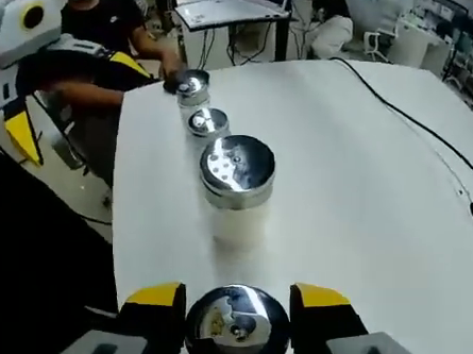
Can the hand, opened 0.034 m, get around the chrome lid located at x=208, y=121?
No

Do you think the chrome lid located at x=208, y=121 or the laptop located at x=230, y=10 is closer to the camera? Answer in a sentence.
Measured from the camera, the closer of the chrome lid located at x=208, y=121 and the laptop located at x=230, y=10 is the chrome lid.

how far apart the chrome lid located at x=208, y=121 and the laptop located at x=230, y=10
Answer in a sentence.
A string stretched from the chrome lid located at x=208, y=121 to the laptop located at x=230, y=10 would measure 483 mm.

